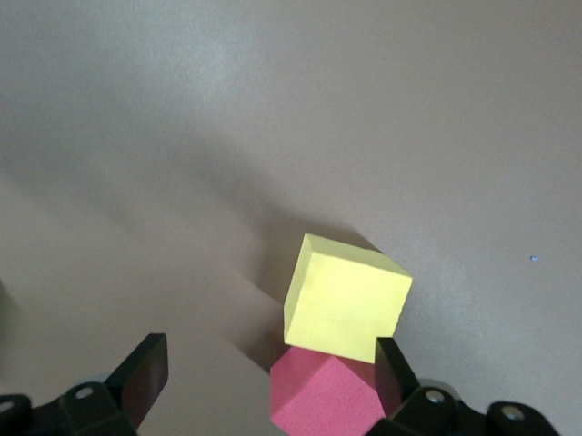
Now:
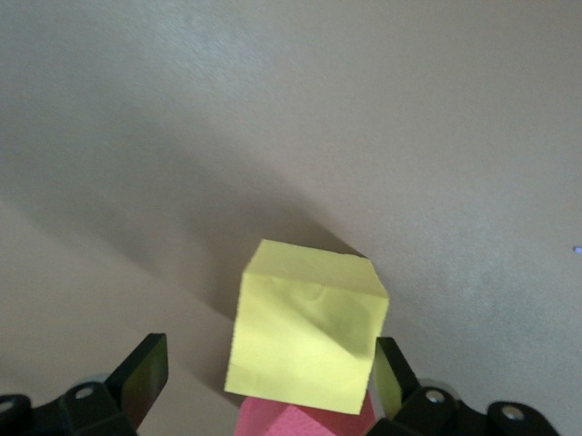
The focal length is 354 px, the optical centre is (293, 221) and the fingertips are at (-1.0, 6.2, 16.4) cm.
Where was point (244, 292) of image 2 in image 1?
[309, 265]
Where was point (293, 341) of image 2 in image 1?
[339, 306]
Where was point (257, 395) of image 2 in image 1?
[308, 346]
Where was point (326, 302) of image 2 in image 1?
[367, 277]
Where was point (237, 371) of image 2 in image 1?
[296, 328]
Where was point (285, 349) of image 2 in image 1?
[332, 312]
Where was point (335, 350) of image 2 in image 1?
[370, 314]
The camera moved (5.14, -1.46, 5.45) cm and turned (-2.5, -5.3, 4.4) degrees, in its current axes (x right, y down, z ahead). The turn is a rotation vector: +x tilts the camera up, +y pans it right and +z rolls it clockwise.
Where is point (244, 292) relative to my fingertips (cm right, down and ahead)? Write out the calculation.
Match in image 1: (309, 265)
Lens distortion: small
Corrected for the turn = (309, 265) rotated by (2.5, 5.3, -4.4) degrees = (345, 247)
Parallax in x = 345 - 244 = 101 px
Pixels from centre = 345 - 293 = 52 px
Depth = (focal length × move right - pixels from centre × move ahead) / parallax = (354 × 5.14 - 52 × 5.45) / 101 = (1819.56 - 283.4) / 101 = 1536.16 / 101 = 15.2 cm
Right of the camera = (x - centre x) × depth / focal length = (244 - 293) × 15.2 / 354 = -2.1 cm
Down from the camera = (y - centre y) × depth / focal length = (292 - 221) × 15.2 / 354 = 3.0 cm
From the fingertips = (right, down, depth) - fingertips = (-2.1, 3.0, 15.2) - (-1.0, 6.2, 16.4) = (-1.1, -3.2, -1.2) cm
Between the fingers? no
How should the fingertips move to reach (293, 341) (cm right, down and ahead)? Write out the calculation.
Match in image 1: (339, 306)
Lens distortion: small
Corrected for the turn = (339, 306) rotated by (2.5, 5.3, -4.4) degrees = (378, 286)
Parallax in x = 378 - 293 = 85 px
Pixels from centre = 378 - 293 = 85 px
Depth = (focal length × move right - pixels from centre × move ahead) / parallax = (354 × 5.14 - 85 × 5.45) / 85 = (1819.56 - 463.25) / 85 = 1356.31 / 85 = 16.0 cm
Right of the camera = (x - centre x) × depth / focal length = (293 - 293) × 16.0 / 354 = 0.0 cm
Down from the camera = (y - centre y) × depth / focal length = (341 - 221) × 16.0 / 354 = 5.4 cm
From the fingertips = (right, down, depth) - fingertips = (0.0, 5.4, 16.0) - (-1.0, 6.2, 16.4) = (1.0, -0.8, -0.4) cm
Between the fingers? yes
